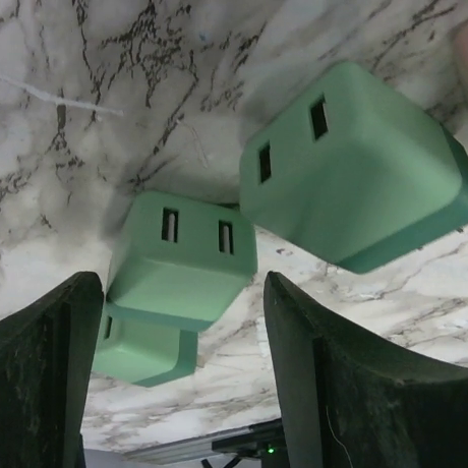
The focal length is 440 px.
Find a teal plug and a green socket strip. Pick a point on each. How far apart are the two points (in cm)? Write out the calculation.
Teal plug: pixel (144, 351), depth: about 19.2 cm
Green socket strip: pixel (360, 187), depth: about 9.6 cm
Difference across the image: about 8.6 cm
Depth difference = 19.2 - 9.6 = 9.6 cm
Total distance = sqrt(difference across the image^2 + depth difference^2) = sqrt(8.6^2 + 9.6^2) = 12.9 cm
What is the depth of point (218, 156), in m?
0.13
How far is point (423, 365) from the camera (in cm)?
6.9
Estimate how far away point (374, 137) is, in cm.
8.6
